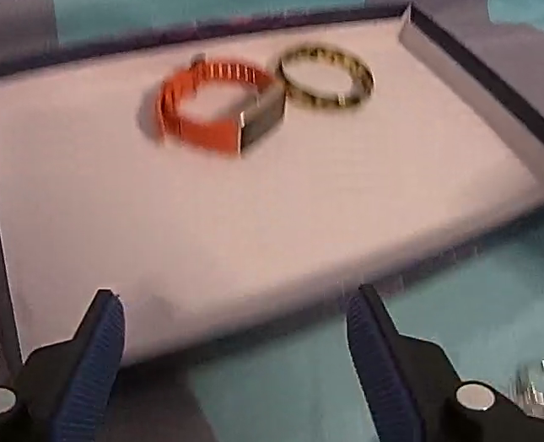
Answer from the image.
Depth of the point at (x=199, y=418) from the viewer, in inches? Approx. 6.9 inches.
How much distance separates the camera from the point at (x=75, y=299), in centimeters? Approx. 19.7 centimeters.
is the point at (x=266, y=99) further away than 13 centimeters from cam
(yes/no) Yes.
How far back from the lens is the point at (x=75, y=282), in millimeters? Approx. 201 millimeters.
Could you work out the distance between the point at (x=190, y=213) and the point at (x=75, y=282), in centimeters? Approx. 6.1 centimeters.
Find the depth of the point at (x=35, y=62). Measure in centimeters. Approx. 25.3 centimeters.
